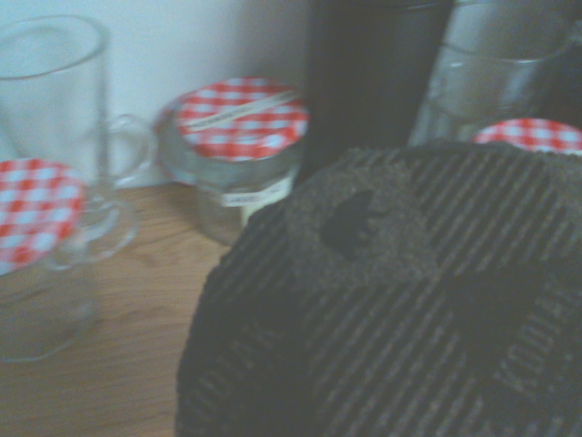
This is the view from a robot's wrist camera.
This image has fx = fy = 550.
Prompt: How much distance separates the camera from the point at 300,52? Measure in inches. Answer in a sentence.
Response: The distance between the lens and the point at 300,52 is 18.1 in.

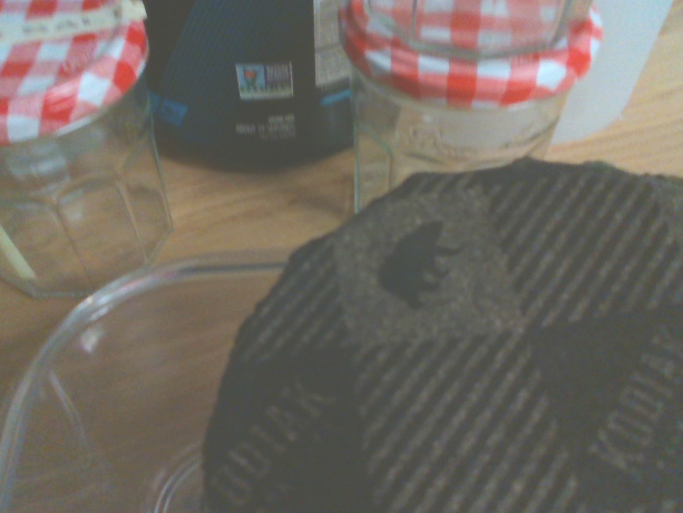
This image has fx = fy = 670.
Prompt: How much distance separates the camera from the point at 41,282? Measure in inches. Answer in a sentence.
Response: The distance between the lens and the point at 41,282 is 9.0 in.

